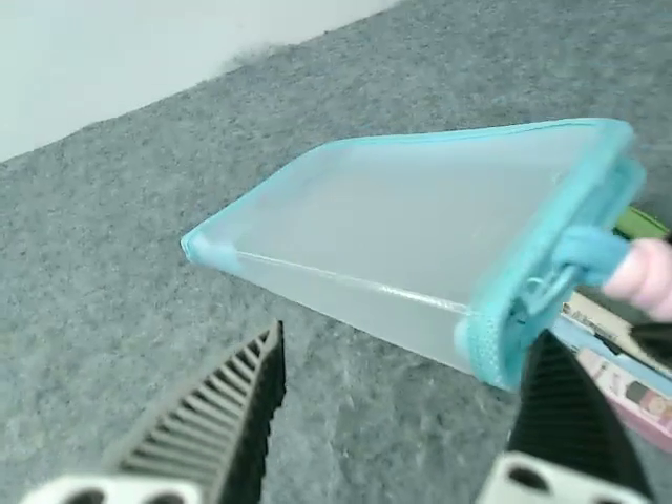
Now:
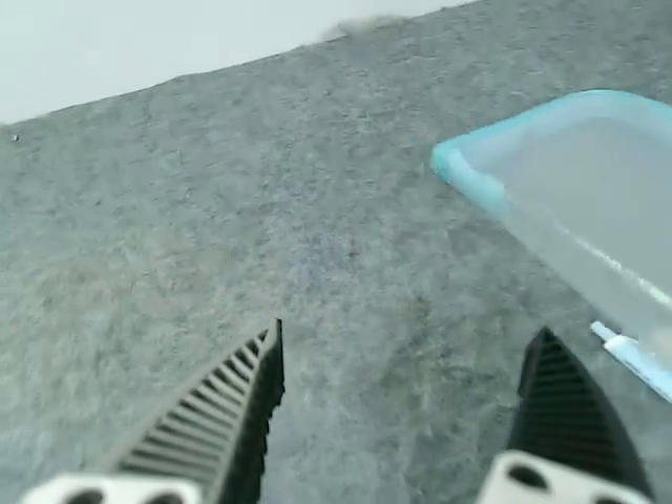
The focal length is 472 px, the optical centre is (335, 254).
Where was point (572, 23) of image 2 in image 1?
[439, 30]
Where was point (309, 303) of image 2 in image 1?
[234, 311]
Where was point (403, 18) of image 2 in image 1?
[294, 45]
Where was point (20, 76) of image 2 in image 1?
out of view
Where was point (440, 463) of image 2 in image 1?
[363, 425]
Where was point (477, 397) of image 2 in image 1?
[388, 362]
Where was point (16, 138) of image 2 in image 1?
out of view
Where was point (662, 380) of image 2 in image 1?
hidden
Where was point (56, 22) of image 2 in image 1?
out of view
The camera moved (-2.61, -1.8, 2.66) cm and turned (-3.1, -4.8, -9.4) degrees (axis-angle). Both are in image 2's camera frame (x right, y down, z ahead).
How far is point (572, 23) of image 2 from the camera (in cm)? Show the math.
Same point in image 1: (439, 30)
Lens distortion: small
Corrected for the turn = (439, 30) rotated by (3.1, 4.8, 9.4) degrees = (524, 16)
Disparity in x = 524 - 572 = -48 px
Pixels from centre = 524 - 335 = 189 px
Depth = (focal length * move right - pixels from centre * move ahead) / disparity = (472 * (-2.61) - 189 * 2.66) / (-48) = (-1231.92 - 502.74) / (-48) = -1734.66 / (-48) = 36.1 cm
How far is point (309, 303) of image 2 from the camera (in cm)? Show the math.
Same point in image 1: (234, 311)
Lens distortion: small
Corrected for the turn = (234, 311) rotated by (3.1, 4.8, 9.4) degrees = (269, 271)
Disparity in x = 269 - 309 = -40 px
Pixels from centre = 269 - 335 = -66 px
Depth = (focal length * move right - pixels from centre * move ahead) / disparity = (472 * (-2.61) - (-66) * 2.66) / (-40) = (-1231.92 - (-175.56)) / (-40) = -1056.36 / (-40) = 26.4 cm
